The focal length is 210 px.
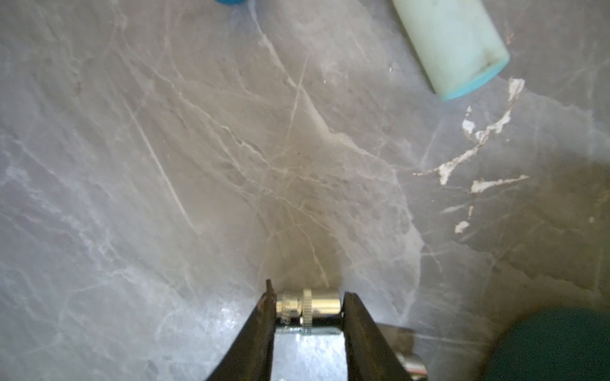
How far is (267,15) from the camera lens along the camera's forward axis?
97 mm

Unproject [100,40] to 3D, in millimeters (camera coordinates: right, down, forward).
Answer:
(-92, -61, 95)

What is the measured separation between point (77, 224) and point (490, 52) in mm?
186

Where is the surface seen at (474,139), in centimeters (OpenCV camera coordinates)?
(8.2, -2.1, 10.3)

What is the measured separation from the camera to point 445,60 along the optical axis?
3.29 inches

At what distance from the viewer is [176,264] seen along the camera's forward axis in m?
0.102

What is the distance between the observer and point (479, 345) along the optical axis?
10.9 centimetres

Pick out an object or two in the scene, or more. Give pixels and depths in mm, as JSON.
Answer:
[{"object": "small chrome socket", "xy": [317, 302], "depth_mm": 92}]

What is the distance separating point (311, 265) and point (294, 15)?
0.362ft

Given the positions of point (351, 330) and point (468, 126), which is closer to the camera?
point (351, 330)

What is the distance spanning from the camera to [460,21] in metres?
0.078

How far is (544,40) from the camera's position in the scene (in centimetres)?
10.2

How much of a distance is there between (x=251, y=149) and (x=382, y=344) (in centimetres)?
8.8

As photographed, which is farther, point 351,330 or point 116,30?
point 116,30

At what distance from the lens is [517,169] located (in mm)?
105

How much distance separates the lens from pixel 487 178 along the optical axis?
0.104 metres

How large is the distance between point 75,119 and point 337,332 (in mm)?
147

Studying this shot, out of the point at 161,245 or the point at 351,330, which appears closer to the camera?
the point at 351,330
